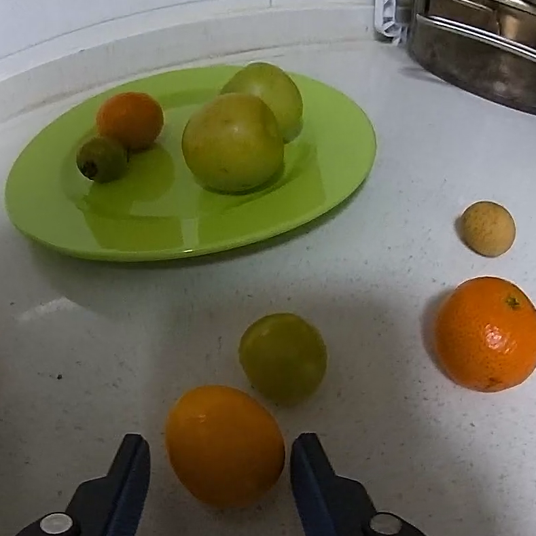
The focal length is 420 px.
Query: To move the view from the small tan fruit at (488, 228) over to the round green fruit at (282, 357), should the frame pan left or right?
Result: left
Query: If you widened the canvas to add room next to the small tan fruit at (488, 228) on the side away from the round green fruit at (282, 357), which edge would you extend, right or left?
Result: right
